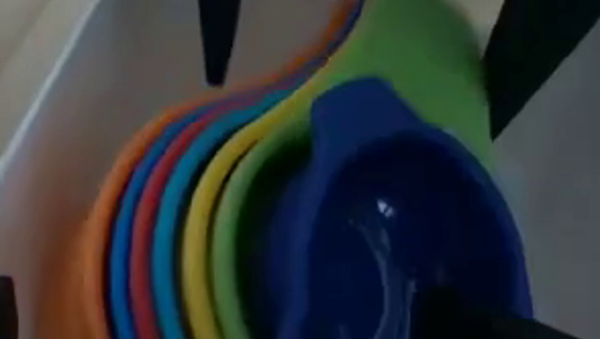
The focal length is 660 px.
closest between the spot at pixel [152, 29] and the dark blue cup at [390, 282]: the dark blue cup at [390, 282]
closest between the green cup at [423, 54] and the spot at pixel [384, 327]: the spot at pixel [384, 327]
closest between the spot at pixel [180, 80] and the spot at pixel [241, 168]: the spot at pixel [241, 168]
the spot at pixel [380, 188] distance from viewpoint: 11.4 centimetres
